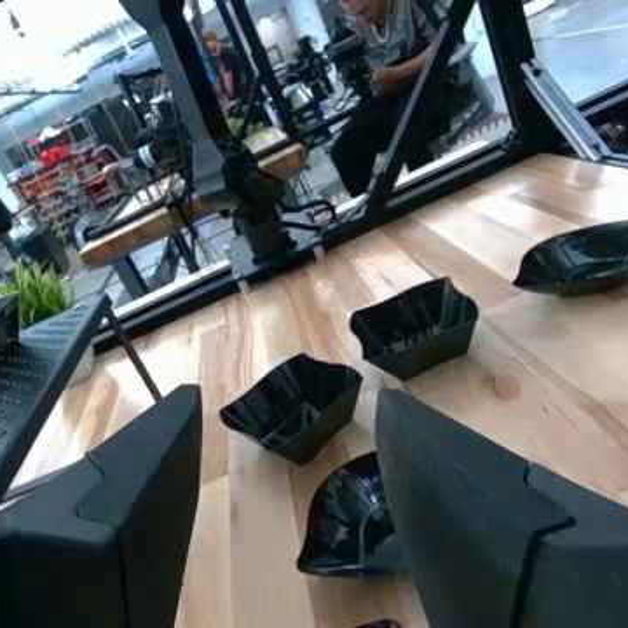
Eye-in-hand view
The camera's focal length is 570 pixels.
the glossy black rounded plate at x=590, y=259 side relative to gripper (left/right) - Right
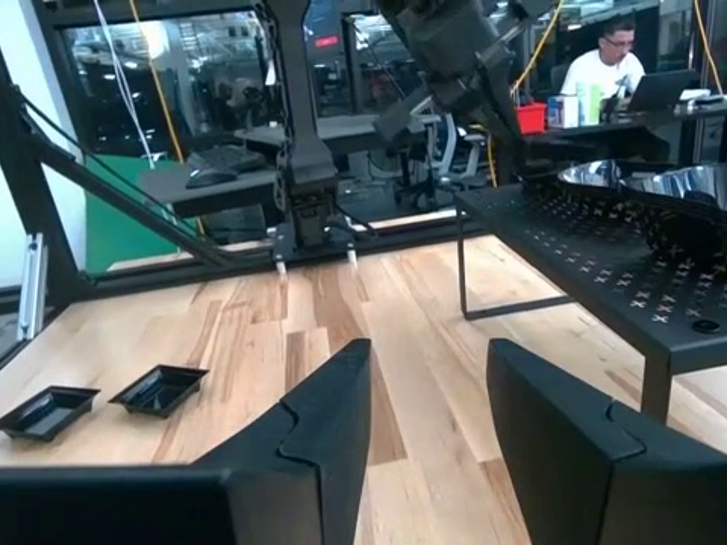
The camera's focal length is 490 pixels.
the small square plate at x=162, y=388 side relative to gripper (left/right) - Left
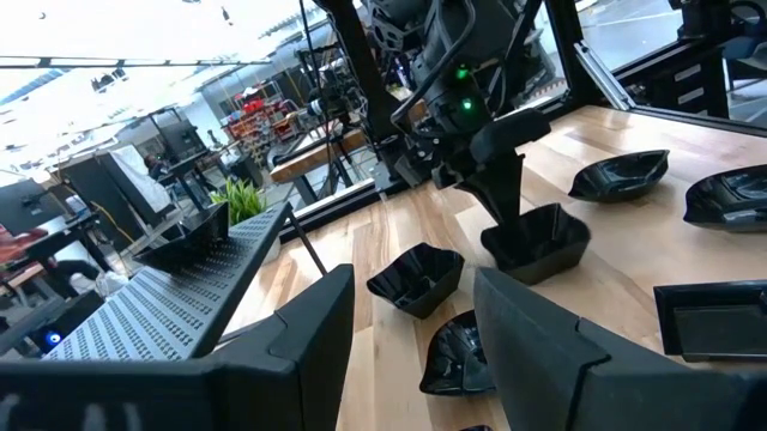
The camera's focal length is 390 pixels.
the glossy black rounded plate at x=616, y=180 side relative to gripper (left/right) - Right
